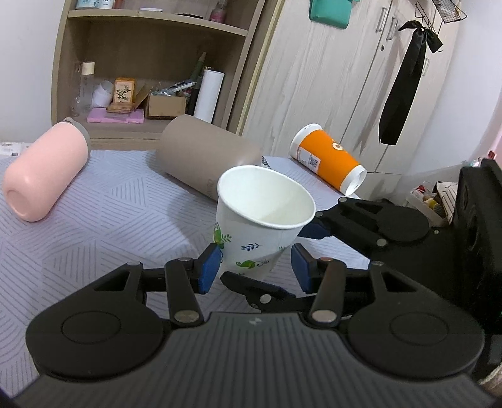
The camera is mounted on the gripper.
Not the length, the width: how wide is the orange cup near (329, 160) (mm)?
Close to 67 mm.
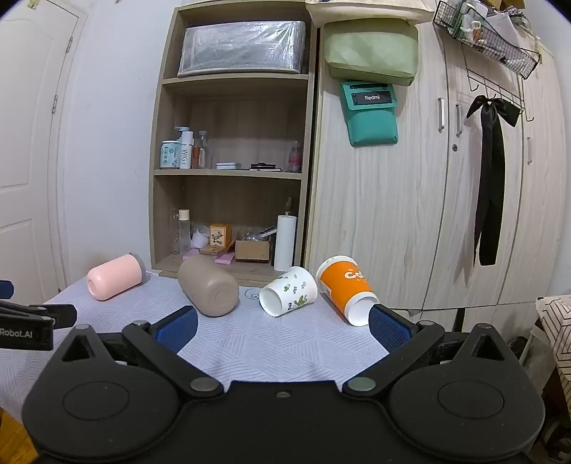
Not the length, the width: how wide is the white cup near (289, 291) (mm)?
Close to 58 mm.
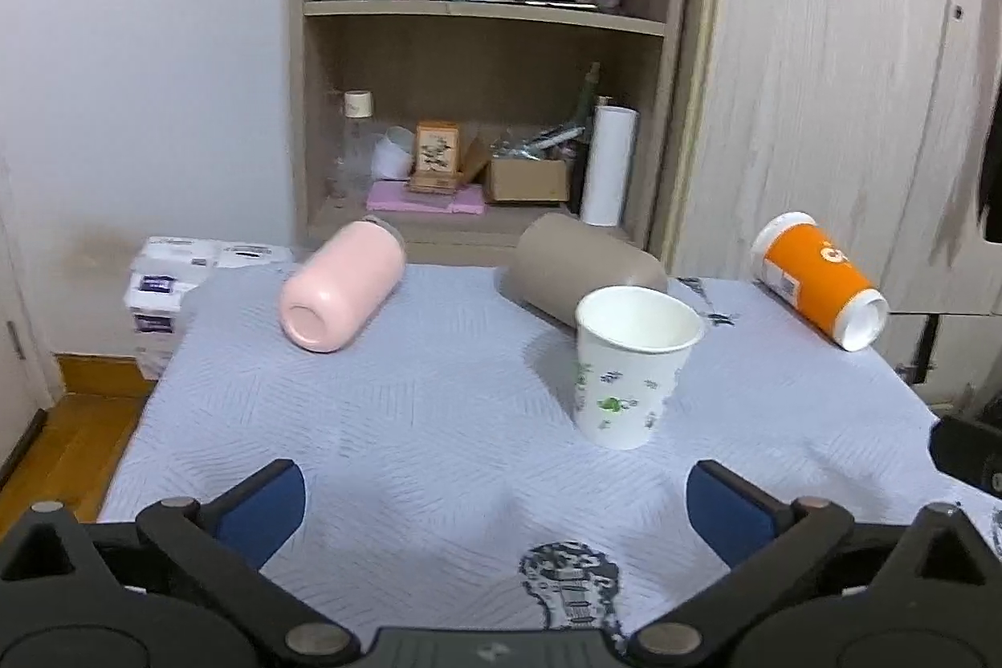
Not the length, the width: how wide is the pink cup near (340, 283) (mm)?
Close to 62 mm.
